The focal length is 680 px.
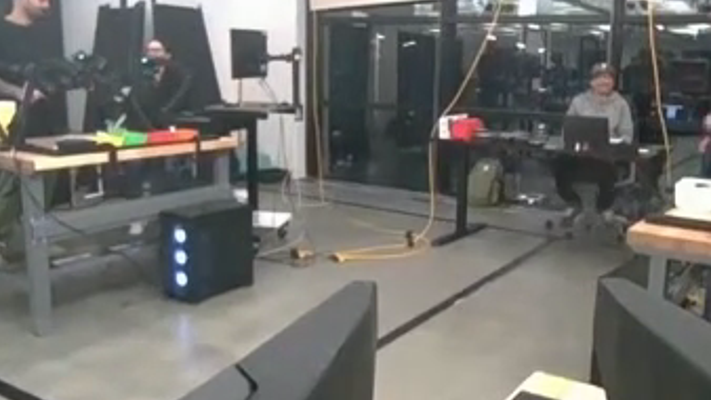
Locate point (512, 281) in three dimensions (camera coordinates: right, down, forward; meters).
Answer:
(0.954, 0.489, 4.050)

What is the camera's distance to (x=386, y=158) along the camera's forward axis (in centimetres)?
585.7

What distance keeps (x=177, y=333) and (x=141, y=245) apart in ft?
3.89

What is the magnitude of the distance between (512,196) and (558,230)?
52.7 cm

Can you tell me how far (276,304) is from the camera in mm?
3733

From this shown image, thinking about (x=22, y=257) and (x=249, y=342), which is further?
(x=22, y=257)

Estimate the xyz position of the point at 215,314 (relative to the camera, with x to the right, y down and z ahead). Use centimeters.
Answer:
(-70.5, 58.8, 361.4)

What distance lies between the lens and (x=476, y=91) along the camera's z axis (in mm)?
5347

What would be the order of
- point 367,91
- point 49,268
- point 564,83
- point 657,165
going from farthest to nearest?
point 367,91 > point 564,83 > point 657,165 > point 49,268

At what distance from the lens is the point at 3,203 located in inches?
144.31

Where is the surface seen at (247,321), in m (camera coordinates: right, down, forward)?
(-0.531, 0.606, 3.510)

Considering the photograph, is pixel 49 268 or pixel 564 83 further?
pixel 564 83

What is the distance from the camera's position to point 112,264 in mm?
4416

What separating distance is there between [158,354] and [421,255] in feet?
6.35

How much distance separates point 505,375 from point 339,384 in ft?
9.67

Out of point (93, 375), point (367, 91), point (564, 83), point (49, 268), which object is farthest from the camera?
point (367, 91)

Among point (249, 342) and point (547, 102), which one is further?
point (547, 102)

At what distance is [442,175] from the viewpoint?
548.9 cm

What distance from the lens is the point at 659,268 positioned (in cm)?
191.6

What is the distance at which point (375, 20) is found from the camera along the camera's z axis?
5.70 metres

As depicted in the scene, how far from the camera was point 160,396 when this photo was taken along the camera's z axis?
278.1 cm

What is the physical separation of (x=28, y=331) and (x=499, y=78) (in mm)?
3600

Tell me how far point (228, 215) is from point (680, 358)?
3861 mm
